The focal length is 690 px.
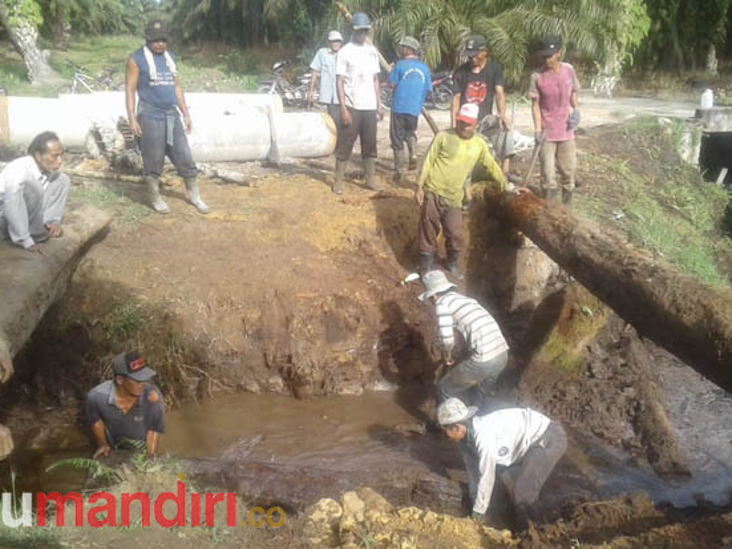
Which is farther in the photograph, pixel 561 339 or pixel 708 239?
pixel 708 239

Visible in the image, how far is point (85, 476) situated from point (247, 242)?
2.95 meters

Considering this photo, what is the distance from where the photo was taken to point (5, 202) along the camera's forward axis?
5.15m

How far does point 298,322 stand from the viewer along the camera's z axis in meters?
6.57

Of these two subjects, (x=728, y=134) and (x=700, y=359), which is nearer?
(x=700, y=359)

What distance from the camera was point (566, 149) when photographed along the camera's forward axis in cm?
777

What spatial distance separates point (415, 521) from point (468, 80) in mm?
5538

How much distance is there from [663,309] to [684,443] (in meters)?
1.96

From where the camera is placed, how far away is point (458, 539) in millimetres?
4005

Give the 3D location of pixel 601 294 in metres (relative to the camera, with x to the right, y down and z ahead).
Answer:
(1.99, 0.17, 5.84)

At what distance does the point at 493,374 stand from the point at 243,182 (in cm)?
443

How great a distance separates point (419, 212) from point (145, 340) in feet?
11.6

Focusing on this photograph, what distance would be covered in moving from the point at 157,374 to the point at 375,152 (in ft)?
12.7

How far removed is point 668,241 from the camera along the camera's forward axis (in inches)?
366

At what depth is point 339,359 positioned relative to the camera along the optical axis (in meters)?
6.61

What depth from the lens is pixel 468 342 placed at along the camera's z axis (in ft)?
18.7

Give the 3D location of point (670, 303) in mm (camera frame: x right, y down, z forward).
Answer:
(2169, 209, 4924)

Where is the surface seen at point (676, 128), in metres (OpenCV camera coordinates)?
(5.88, -2.76, 13.06)

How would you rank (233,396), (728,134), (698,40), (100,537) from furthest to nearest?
(698,40) → (728,134) → (233,396) → (100,537)

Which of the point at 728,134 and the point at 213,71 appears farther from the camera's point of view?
the point at 213,71

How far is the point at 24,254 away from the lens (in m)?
5.27

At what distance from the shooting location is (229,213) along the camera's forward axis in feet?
25.6

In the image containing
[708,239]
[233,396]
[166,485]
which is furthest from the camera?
[708,239]
